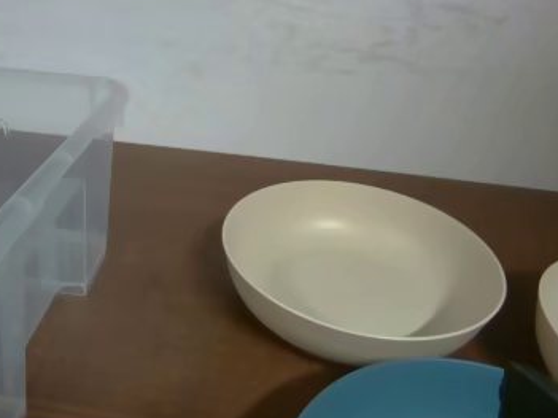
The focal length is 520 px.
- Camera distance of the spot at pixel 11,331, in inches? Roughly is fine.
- about 9 in
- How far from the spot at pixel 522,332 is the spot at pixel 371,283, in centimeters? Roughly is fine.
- about 11 cm
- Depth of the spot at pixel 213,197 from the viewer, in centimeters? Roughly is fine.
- about 52 cm
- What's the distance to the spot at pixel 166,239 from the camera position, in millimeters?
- about 446 mm
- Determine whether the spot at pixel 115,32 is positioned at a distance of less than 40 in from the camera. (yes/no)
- yes
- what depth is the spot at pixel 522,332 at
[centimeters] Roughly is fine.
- about 40 cm
